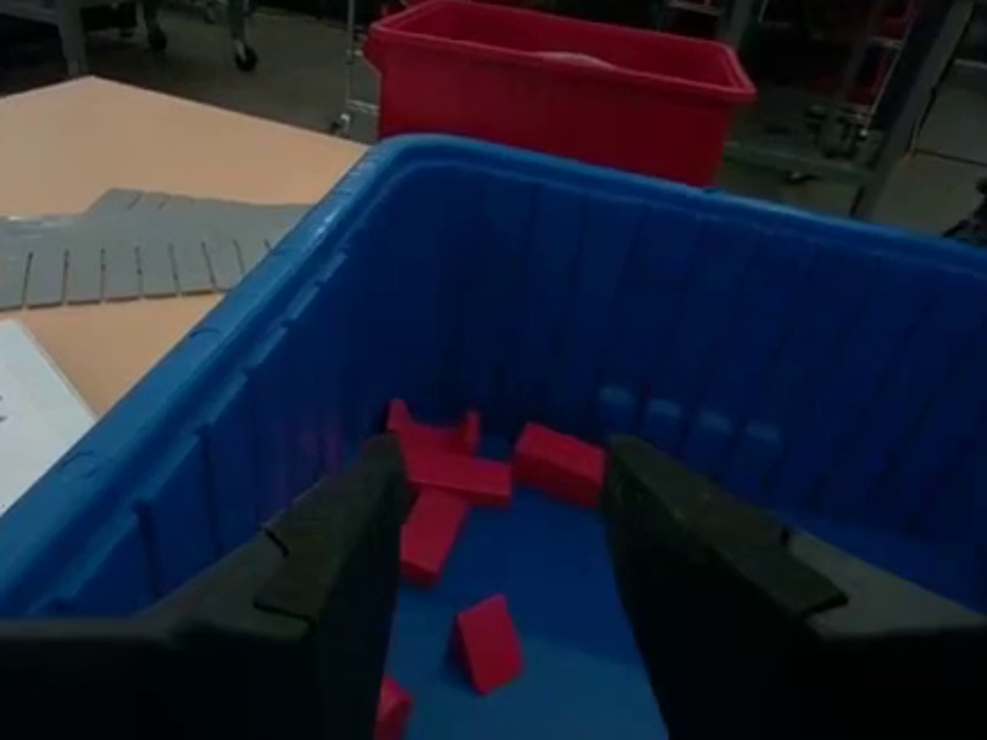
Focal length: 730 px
Q: How far to the left or right of where the gripper is pointing is the blue bin at pixel (x=891, y=377)? Answer in inches. Leave out the unit. Count right as positive.
A: 8.3
Q: Is the gripper going to be short of the red block at pixel (x=557, y=460) even after moving 6in in the direction it points?
A: yes
Q: For the red block at pixel (x=557, y=460), what's the left/right correction for the gripper? Answer in inches. Leave out the unit. Positive means right.
A: 2.2
Q: Estimate depth: the blue bin at pixel (x=891, y=377). Answer in inches. Leave out the unit.
A: 14.0
